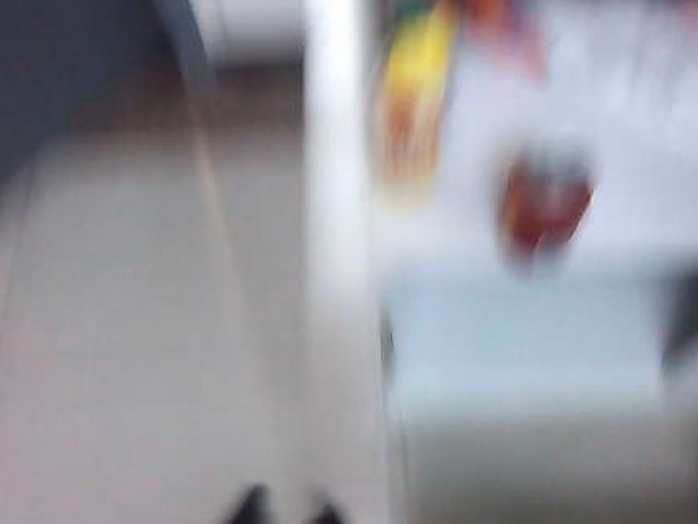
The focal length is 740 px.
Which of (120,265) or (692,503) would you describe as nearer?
(692,503)

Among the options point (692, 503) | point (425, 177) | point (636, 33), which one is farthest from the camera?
point (692, 503)

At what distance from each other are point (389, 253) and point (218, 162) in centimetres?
74.8

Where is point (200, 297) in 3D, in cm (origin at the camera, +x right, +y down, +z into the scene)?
(-24.4, 5.8, 122.5)

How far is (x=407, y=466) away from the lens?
1.069 metres

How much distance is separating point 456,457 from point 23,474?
0.631 metres

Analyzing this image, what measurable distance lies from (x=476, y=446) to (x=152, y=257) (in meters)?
0.613

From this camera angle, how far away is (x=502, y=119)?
72.0 centimetres

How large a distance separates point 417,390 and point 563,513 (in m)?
0.253

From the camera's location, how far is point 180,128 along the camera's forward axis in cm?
138.2

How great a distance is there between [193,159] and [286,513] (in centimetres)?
63.9

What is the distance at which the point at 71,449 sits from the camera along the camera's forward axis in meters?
1.128

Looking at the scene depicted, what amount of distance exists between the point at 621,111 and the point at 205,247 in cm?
76.1

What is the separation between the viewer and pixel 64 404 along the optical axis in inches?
45.75

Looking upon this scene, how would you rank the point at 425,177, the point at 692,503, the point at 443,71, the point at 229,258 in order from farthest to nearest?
the point at 229,258, the point at 692,503, the point at 425,177, the point at 443,71

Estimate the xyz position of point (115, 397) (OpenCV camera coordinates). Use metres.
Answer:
(-0.358, 0.207, 1.161)

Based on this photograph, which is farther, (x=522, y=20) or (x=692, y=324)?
(x=692, y=324)

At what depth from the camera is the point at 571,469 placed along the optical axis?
1050mm

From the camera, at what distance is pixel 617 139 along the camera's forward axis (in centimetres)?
70.2

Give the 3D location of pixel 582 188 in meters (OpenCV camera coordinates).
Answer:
(0.179, -0.056, 0.563)

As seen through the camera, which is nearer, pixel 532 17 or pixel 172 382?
pixel 532 17

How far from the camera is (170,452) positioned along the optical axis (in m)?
1.115

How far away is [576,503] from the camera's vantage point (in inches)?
40.62
